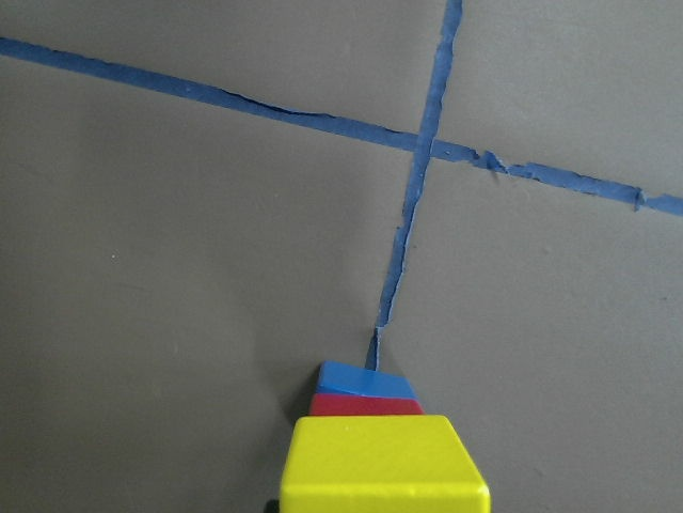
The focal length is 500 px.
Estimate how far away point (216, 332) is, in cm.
28.0
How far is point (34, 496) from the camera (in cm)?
27.9
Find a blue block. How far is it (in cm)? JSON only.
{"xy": [339, 378], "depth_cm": 25.1}
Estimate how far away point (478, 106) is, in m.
0.280
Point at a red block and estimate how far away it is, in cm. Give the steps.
Pixel: (326, 405)
Edge pixels: (312, 404), (418, 404)
Apparent size = 418 - 312 = 106 px
Real size ≈ 4.9 cm
Depth = focal length × real size / apparent size = 500 × 4.9 / 106 = 23.1 cm
